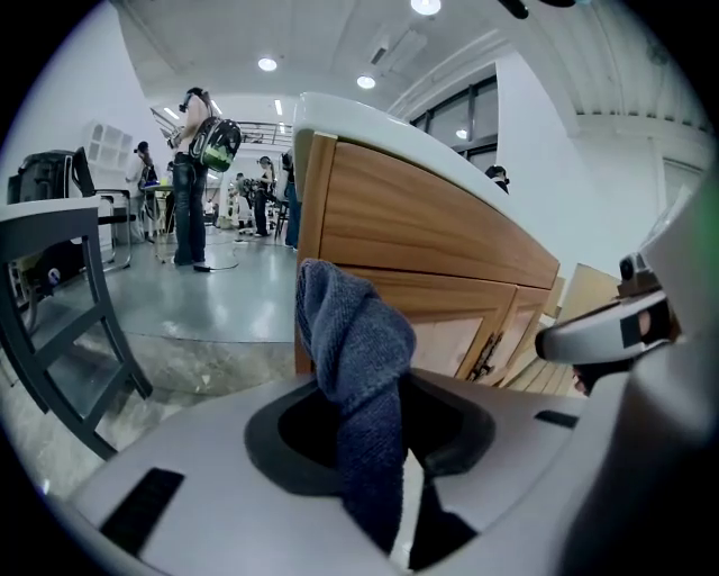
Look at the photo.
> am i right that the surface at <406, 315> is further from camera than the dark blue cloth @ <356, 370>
Yes.
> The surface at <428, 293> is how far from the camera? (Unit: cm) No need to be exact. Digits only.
14
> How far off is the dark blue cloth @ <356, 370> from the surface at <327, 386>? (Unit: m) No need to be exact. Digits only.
0.02
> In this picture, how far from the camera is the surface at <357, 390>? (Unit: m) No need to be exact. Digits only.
0.07
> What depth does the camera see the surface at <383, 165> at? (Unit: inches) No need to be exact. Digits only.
3
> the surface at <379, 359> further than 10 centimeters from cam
No.
